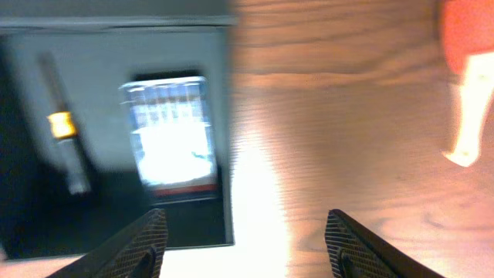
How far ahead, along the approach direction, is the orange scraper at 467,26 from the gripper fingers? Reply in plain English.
The along-axis distance from the fingertips to the orange scraper at 467,26 works out to 19.0 cm.
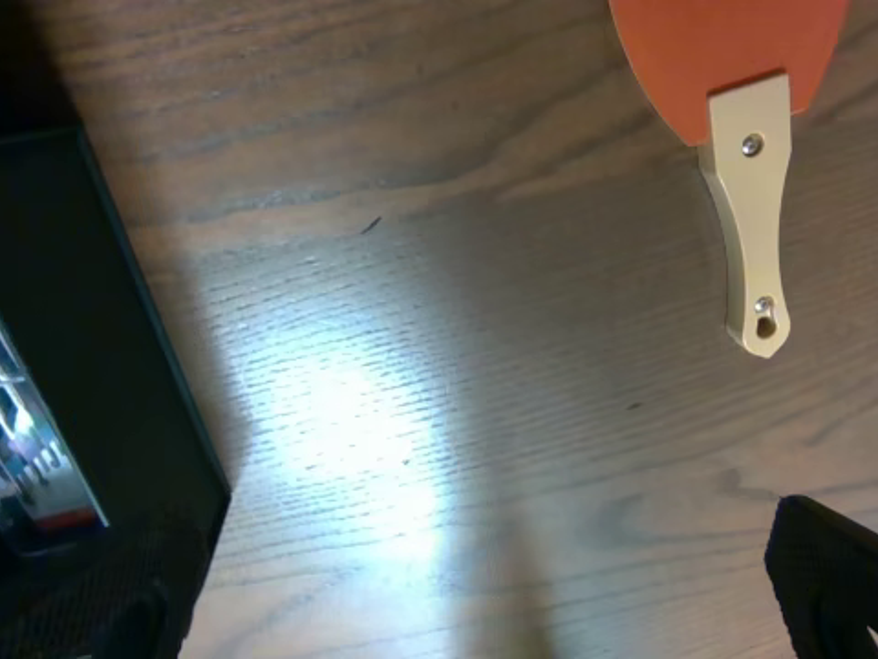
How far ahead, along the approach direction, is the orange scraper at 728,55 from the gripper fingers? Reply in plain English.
The along-axis distance from the fingertips to the orange scraper at 728,55 works out to 18.2 cm.
